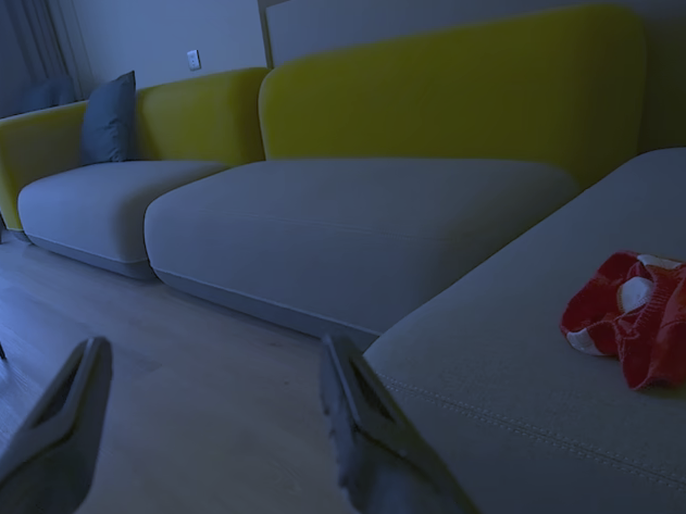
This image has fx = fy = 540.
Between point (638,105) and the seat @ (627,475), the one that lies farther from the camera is point (638,105).
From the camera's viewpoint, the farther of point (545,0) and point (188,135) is point (188,135).
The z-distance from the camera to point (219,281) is 1.5 m.
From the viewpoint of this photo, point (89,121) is 2.5 m away.
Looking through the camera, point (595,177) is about 1.3 m away.
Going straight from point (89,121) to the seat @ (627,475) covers 2.6 m.
